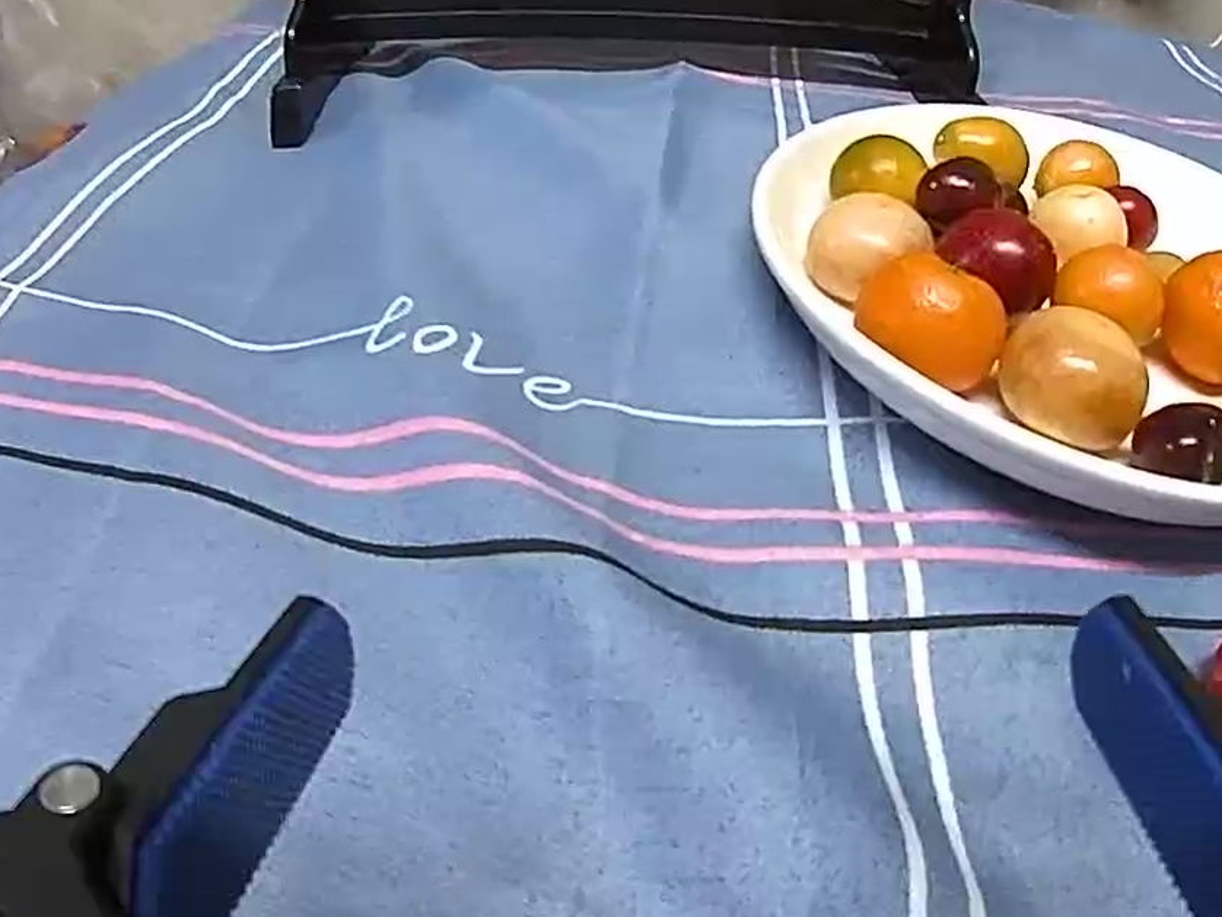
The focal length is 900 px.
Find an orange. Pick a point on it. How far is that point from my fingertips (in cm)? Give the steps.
Where the fingertips would meet: pixel (706, 580), depth: about 13.1 cm
Orange: pixel (939, 320), depth: about 24.2 cm
Ahead = object depth - fingertip depth = 24.2 - 13.1 = 11.1 cm
Right of the fingertips: about 6.4 cm
Down from the fingertips: about -4.2 cm
Distance = sqrt(ahead^2 + right^2 + down^2) = sqrt(11.1^2 + 6.4^2 + (-4.2)^2) = 13.5 cm
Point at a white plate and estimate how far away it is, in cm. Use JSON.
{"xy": [1206, 213], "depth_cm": 35.5}
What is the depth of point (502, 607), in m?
0.191
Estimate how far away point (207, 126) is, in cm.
37.8
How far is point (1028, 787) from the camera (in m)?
0.167
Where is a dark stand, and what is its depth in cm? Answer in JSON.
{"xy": [664, 3], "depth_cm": 44.7}
